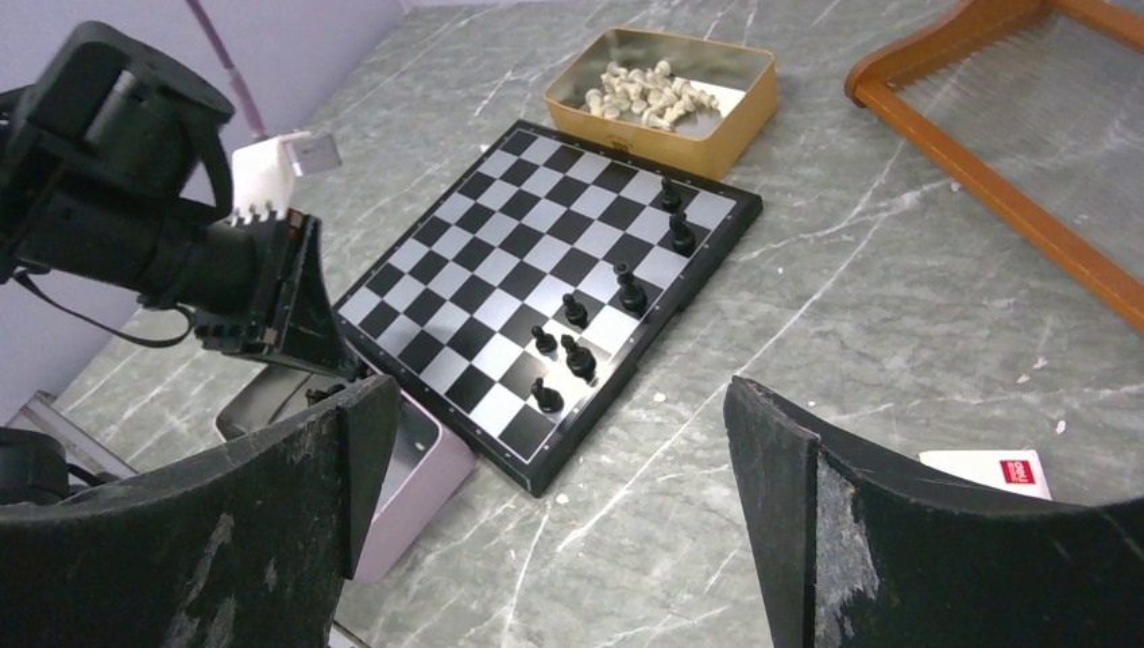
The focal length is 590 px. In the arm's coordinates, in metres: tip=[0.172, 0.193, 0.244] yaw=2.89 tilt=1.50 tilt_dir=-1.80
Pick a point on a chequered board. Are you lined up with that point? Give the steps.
Chequered board: at (549, 215)
Spot straight below the gripper: (700, 585)
Gap right in the image ~ -0.094 m
Gap up in the image ~ 0.303 m
Image right, in the arm's axes = (cos(yaw), sin(yaw)) = (cos(2.89), sin(2.89)) = (-0.969, 0.249)
Image up, in the arm's axes = (-sin(yaw), cos(yaw)) = (-0.249, -0.969)
Move = gap right * image right + gap up * image up = -0.094 * (-0.969, 0.249) + 0.303 * (-0.249, -0.969) = (0.016, -0.317) m
Goal = tip + move = (0.172, 0.193) + (0.016, -0.317) = (0.188, -0.124) m
Distance to move = sqrt(0.016**2 + (-0.317)**2) = 0.317 m
Lined up (within 0.02 m)? 0.317 >= 0.02, so no
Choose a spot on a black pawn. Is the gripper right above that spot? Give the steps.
Black pawn: at (633, 297)
Spot straight below the gripper: (700, 585)
Gap right in the image ~ -0.024 m
Gap up in the image ~ 0.192 m
Image right, in the arm's axes = (cos(yaw), sin(yaw)) = (cos(2.89), sin(2.89)) = (-0.969, 0.249)
Image up, in the arm's axes = (-sin(yaw), cos(yaw)) = (-0.249, -0.969)
Move = gap right * image right + gap up * image up = -0.024 * (-0.969, 0.249) + 0.192 * (-0.249, -0.969) = (-0.025, -0.192) m
Goal = tip + move = (0.172, 0.193) + (-0.025, -0.192) = (0.147, 0.001) m
Distance to move = sqrt((-0.025)**2 + (-0.192)**2) = 0.194 m
Lined up (within 0.02 m)? 0.194 >= 0.02, so no
